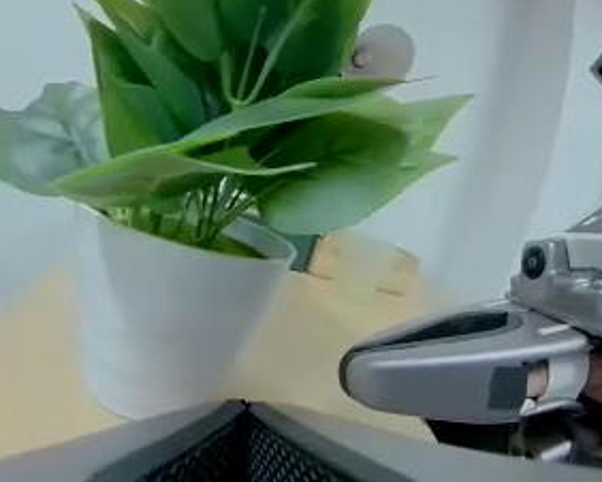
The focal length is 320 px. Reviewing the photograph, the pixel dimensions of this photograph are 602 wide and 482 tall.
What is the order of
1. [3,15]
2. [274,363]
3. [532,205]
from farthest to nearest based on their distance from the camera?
1. [532,205]
2. [3,15]
3. [274,363]

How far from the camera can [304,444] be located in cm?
7.7

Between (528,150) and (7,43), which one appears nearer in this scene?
(7,43)

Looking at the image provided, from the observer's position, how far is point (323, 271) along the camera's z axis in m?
0.526

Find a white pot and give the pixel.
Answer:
(178, 323)

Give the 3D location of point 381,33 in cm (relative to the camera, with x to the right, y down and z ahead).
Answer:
(15.5, -37.5, 53.6)

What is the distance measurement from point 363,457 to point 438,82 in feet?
4.209

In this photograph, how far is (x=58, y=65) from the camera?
65.5 cm

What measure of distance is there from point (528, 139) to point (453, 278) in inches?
24.43

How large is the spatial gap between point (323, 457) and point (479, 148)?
1413mm

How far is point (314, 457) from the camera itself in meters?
0.071

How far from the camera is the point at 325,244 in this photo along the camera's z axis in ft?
1.692

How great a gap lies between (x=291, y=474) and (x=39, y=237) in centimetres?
100.5

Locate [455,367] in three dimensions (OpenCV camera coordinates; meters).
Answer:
(0.044, 0.035, 0.085)

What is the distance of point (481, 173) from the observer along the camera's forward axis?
49.36 inches

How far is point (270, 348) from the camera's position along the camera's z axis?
28.0 cm

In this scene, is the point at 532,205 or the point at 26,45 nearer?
the point at 26,45

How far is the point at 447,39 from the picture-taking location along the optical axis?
105.6 centimetres
